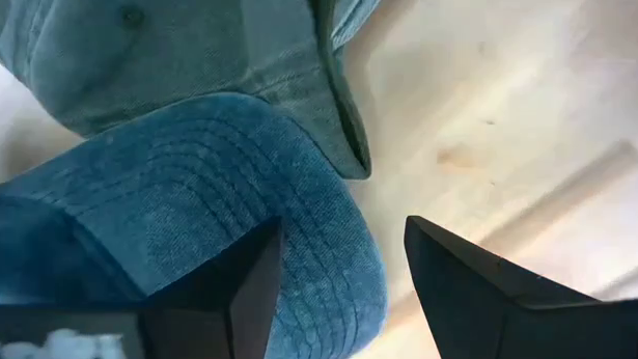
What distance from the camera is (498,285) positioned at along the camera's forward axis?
2.49 inches

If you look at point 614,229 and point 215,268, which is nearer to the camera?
point 215,268

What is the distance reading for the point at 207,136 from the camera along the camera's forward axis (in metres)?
0.12

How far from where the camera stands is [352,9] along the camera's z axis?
0.369 feet

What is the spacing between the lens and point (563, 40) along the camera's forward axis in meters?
0.11

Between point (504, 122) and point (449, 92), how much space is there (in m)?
0.02

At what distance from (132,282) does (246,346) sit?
0.06 meters

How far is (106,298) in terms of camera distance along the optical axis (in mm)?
106

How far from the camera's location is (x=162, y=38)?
0.13 metres

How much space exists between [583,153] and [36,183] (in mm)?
189

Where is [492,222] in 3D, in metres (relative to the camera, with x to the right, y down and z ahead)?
(0.066, 0.016, 0.128)

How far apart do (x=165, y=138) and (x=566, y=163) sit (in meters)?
0.14

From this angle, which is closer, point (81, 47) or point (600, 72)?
point (600, 72)

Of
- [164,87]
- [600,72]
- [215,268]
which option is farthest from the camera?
[164,87]

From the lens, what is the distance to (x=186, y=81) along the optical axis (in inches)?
5.19

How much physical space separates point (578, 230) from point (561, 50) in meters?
0.06

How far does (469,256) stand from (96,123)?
153 mm

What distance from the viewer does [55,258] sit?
104 millimetres

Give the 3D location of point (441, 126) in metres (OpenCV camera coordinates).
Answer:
(0.045, -0.020, 0.123)

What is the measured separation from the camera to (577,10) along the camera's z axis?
10.5 centimetres

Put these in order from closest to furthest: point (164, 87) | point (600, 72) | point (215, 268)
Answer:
point (215, 268) < point (600, 72) < point (164, 87)

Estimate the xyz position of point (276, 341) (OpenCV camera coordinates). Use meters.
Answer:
(-0.014, 0.055, 0.115)

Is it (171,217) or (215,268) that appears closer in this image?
(215,268)
